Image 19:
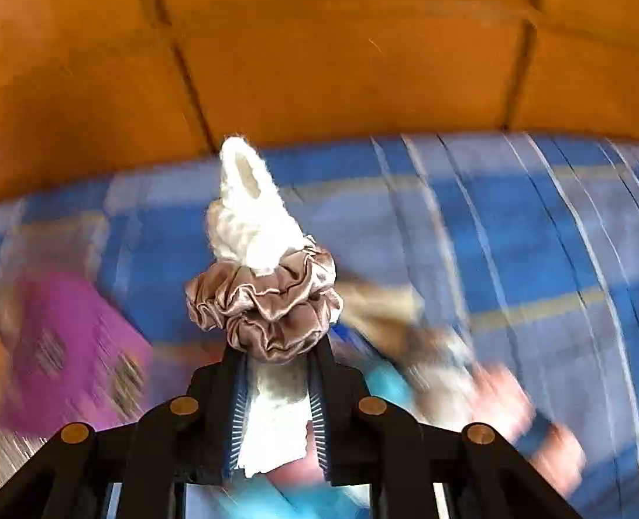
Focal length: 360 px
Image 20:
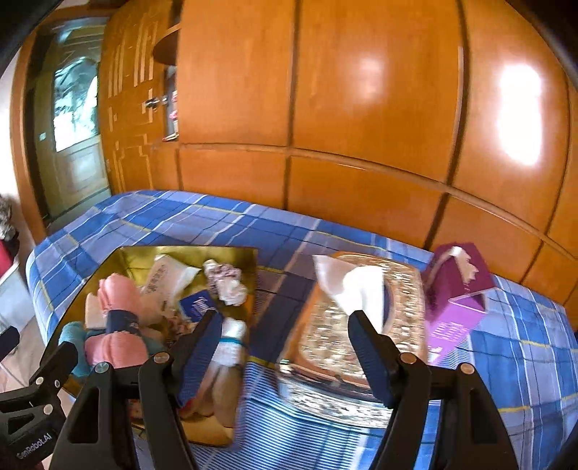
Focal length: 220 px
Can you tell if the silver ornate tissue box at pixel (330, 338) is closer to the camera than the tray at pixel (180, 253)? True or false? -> true
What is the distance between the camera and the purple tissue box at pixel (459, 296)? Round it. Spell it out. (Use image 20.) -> six inches
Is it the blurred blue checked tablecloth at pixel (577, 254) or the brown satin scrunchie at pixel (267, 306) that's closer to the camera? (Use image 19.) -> the brown satin scrunchie
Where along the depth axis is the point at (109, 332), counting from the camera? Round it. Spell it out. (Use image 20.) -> six inches
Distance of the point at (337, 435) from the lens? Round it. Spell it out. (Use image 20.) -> six inches
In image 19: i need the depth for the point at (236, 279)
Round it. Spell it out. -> four inches
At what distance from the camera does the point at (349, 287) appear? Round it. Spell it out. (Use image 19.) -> eleven inches
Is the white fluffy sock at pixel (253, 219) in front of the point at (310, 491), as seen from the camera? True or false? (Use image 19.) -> true
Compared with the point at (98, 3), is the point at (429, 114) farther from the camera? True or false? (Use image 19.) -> true
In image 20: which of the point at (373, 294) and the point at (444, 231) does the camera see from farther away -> the point at (444, 231)
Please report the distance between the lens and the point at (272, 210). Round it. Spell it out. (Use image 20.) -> twenty-two inches
